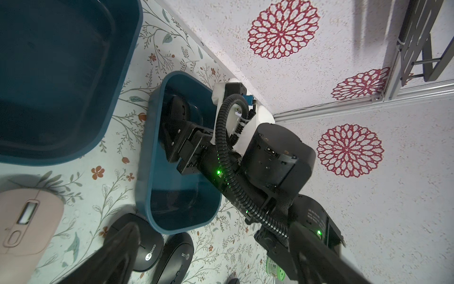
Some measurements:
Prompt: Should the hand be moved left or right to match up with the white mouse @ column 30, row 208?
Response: Left

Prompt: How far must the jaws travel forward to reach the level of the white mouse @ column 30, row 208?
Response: 0.05 meters

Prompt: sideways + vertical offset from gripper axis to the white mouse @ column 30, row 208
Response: Left by 0.19 meters, down by 0.04 meters

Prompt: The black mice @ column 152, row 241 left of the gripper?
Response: Yep

